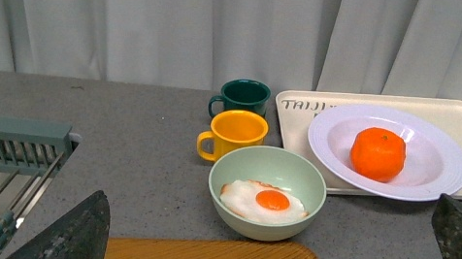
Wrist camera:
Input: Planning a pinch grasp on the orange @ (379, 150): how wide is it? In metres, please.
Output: 0.070 m
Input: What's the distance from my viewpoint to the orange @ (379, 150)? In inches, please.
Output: 20.1 in
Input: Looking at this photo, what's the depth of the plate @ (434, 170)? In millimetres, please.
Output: 556 mm
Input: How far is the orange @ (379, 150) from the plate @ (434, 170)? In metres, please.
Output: 0.112 m
